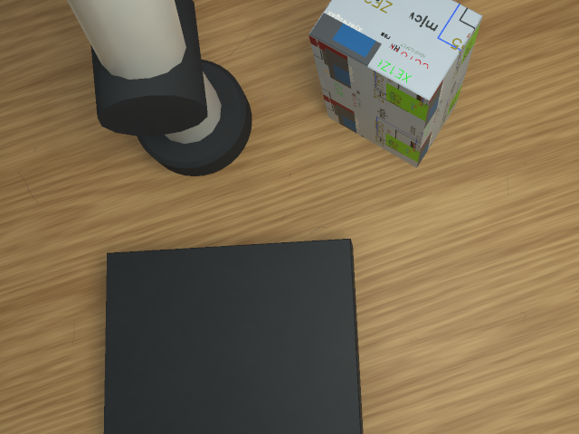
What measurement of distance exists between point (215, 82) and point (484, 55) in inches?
9.33

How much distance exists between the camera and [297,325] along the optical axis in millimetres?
523

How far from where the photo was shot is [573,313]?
0.54m

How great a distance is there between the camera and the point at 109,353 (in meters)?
0.54

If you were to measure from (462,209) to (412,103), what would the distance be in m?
0.16

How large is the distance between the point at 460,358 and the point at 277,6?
1.162 feet

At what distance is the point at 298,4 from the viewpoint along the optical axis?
0.62 meters

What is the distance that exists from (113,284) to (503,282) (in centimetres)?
31.8

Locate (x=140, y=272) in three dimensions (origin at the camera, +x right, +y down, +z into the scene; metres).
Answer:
(-0.120, 0.045, 0.549)

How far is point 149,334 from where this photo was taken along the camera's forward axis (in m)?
0.54

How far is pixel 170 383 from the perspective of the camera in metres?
0.53

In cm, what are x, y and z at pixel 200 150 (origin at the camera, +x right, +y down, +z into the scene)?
(-7.5, -5.6, 56.9)

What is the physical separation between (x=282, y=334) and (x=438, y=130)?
215mm

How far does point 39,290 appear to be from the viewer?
0.60m

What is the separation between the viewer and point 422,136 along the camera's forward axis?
0.49m

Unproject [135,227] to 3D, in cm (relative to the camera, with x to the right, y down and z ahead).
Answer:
(-13.6, 0.9, 60.1)

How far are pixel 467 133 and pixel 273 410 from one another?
282 millimetres

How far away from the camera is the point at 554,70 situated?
22.68 inches

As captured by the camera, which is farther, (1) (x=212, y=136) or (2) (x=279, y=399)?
(1) (x=212, y=136)
